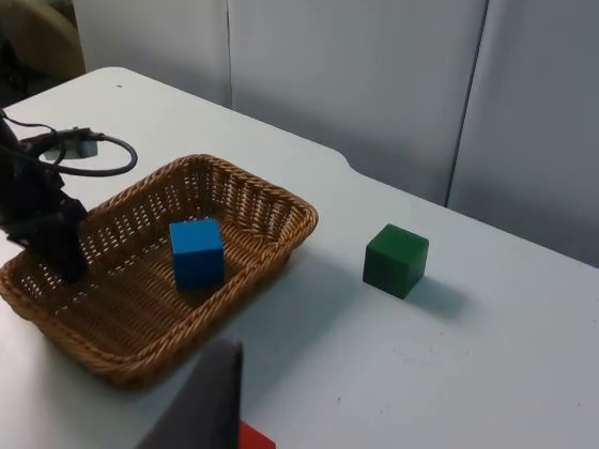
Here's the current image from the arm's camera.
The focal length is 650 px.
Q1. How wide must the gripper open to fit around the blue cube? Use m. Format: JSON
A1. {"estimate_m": 0.051}

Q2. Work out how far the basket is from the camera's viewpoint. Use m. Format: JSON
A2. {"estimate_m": 0.733}

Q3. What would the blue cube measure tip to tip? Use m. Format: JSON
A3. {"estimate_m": 0.071}

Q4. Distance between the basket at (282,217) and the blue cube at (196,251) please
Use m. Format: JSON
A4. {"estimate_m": 0.125}

